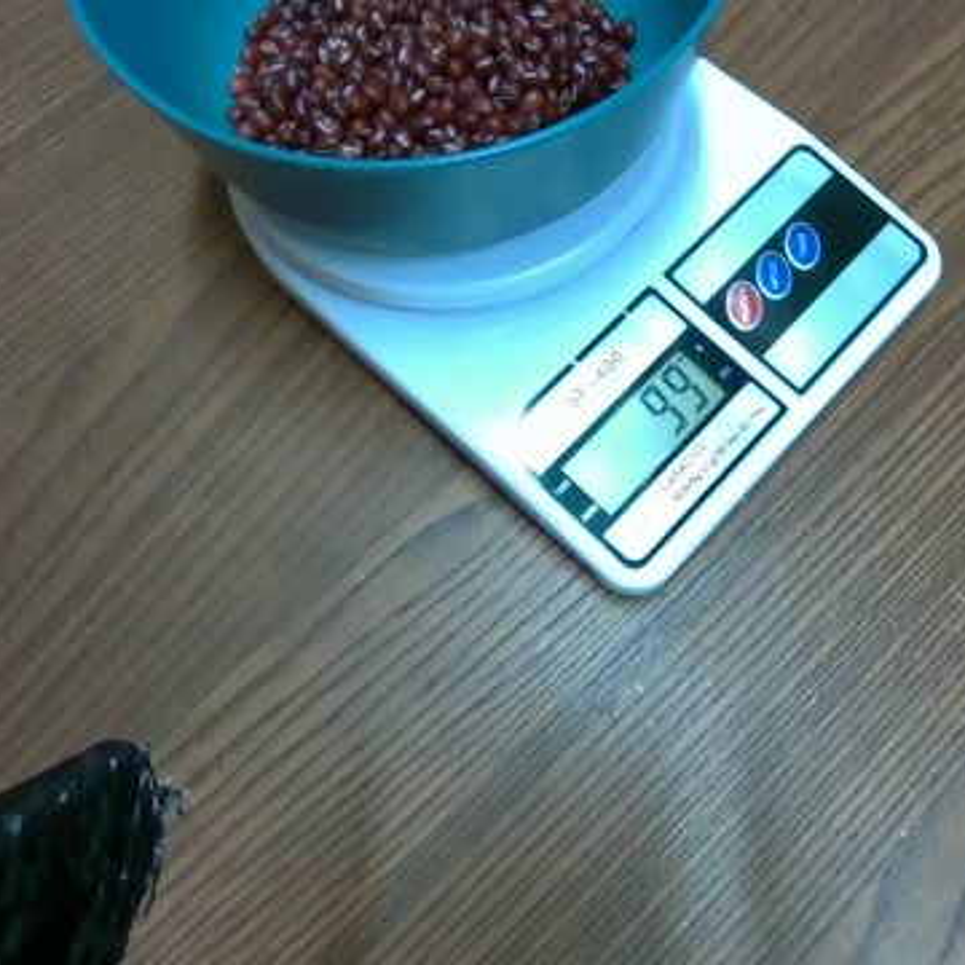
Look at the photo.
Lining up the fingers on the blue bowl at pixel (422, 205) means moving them 1.4 in to the left and 1.7 in up.
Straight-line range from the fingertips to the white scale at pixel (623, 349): 7.1 in.
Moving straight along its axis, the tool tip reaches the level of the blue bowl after 5.4 in.
